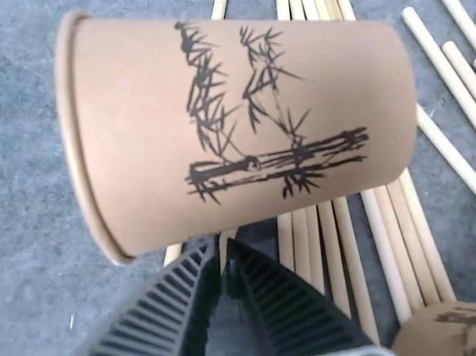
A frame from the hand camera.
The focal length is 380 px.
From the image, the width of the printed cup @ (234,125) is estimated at 4.8 centimetres.
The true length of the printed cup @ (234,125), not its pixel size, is 7.8 centimetres.
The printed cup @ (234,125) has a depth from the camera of 7.9 centimetres.
